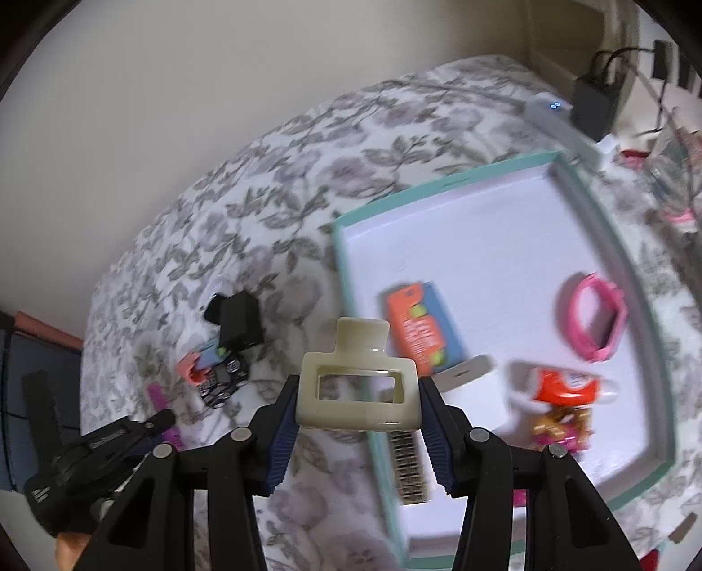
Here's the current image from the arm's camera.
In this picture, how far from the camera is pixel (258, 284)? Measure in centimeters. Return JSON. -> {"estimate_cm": 29.2}
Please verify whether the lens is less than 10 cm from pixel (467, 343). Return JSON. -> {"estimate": false}
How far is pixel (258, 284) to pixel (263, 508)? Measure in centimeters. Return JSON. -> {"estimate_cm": 23.6}
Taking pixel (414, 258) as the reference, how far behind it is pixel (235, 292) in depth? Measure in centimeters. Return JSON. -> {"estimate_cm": 7.5}
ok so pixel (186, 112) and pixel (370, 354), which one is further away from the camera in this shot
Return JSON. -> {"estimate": "pixel (186, 112)"}
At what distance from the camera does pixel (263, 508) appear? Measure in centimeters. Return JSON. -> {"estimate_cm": 19.2}
